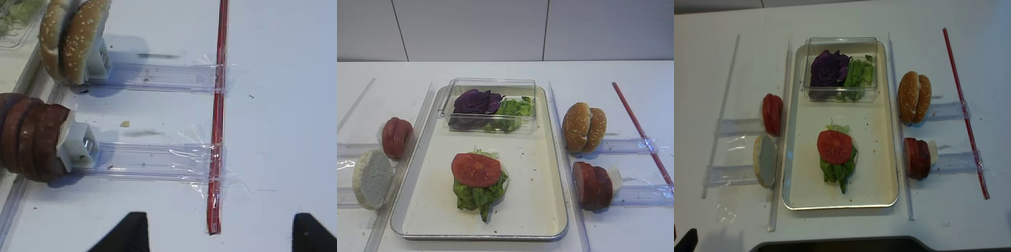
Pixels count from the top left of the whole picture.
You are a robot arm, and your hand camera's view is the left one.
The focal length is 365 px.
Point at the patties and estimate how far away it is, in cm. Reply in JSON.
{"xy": [22, 136], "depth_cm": 27.8}
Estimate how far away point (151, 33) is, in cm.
44.2
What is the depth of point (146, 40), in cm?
43.4
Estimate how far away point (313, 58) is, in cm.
42.6
